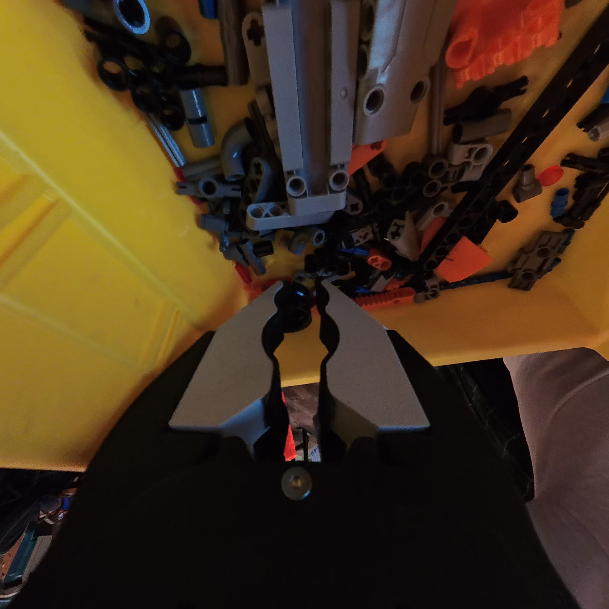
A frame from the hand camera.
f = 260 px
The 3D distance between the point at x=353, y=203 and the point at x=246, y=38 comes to 65 millimeters.
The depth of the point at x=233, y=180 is 102 millimeters.
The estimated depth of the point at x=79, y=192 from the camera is 64 millimeters.
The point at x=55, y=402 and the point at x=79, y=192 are 50 millimeters apart.
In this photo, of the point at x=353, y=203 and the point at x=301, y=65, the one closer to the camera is the point at x=301, y=65.
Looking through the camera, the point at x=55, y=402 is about 56 millimeters away.
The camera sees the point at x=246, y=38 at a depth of 69 millimeters.
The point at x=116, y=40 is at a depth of 69 millimeters.
